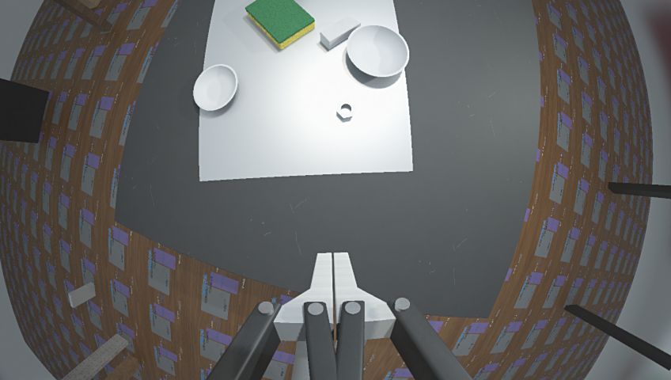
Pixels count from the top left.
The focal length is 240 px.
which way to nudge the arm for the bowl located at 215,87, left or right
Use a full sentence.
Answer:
Relative to the gripper, the bowl located at 215,87 is on the left.
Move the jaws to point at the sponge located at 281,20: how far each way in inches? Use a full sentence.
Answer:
The planar move that aligns the end effector with the sponge located at 281,20 is 3.0in to the left and 6.7in up.
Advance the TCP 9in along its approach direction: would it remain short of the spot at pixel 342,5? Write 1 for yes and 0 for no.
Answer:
1
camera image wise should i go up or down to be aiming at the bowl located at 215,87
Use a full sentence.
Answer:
Per the wrist feed, pointing the jaws at the bowl located at 215,87 needs a move up.
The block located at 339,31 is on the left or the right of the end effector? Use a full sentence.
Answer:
The lateral correction needed for the block located at 339,31 is to the right.
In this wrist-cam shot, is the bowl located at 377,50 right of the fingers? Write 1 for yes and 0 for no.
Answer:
1
